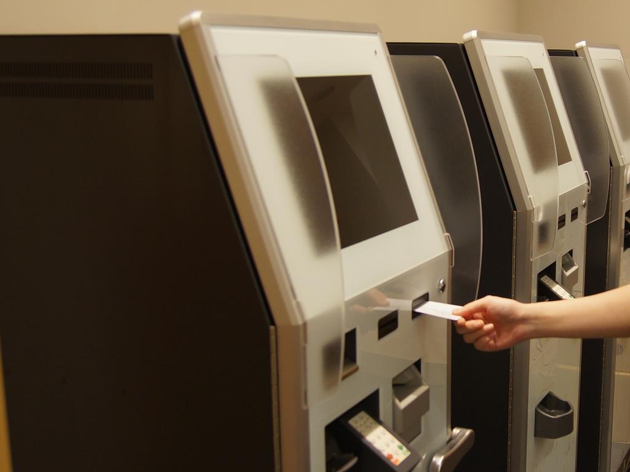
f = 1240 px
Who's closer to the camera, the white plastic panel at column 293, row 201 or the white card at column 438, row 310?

The closer one is the white plastic panel.

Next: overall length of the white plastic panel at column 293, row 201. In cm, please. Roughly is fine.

About 41 cm.

